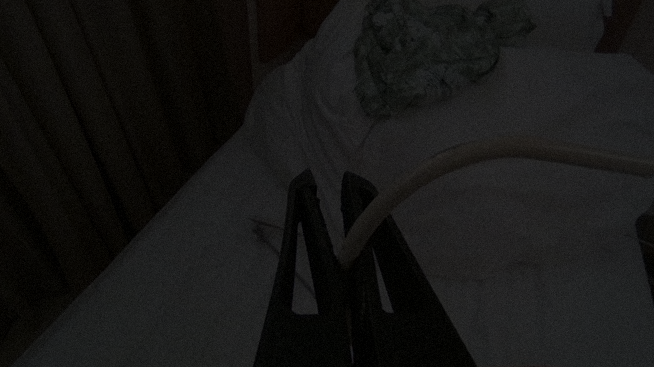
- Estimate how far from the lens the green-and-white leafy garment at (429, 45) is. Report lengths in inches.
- 36.9 in.
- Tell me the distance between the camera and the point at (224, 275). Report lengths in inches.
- Somewhere near 38.6 in.
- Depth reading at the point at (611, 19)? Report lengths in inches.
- The depth is 56.0 in.
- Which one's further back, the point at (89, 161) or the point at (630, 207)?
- The point at (89, 161).
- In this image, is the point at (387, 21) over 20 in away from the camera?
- yes
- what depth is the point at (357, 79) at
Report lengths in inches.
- Around 38.0 in.
